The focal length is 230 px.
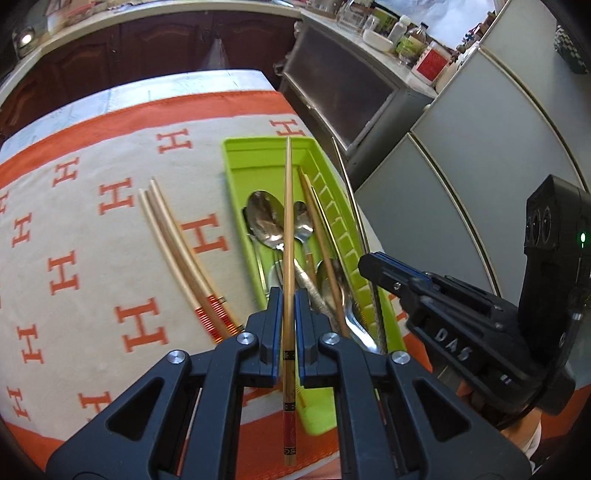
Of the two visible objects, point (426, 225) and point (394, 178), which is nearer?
point (426, 225)

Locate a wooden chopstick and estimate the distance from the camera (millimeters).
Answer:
[287,222], 142 millimeters

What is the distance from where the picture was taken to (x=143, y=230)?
0.203 m

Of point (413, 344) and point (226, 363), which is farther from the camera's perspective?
point (413, 344)

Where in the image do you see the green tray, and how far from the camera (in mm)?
(258,155), 263 mm

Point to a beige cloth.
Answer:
[92,259]

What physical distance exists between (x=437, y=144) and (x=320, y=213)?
431 mm

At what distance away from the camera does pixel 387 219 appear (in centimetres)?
66.5

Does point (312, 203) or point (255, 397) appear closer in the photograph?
point (255, 397)

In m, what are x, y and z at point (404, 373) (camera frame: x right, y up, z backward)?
(0.037, -0.045, -0.056)

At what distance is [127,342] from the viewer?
0.152 m

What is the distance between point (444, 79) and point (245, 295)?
0.814 m

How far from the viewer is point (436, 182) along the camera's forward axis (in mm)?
481

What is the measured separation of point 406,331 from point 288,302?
8.39 inches

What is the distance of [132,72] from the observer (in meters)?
0.558

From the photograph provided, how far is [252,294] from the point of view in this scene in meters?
0.212

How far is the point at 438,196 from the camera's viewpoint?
485 mm

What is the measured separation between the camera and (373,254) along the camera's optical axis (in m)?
0.164

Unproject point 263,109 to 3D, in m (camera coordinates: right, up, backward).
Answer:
(-0.043, 0.206, -0.341)

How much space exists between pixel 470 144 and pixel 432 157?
11.6 cm
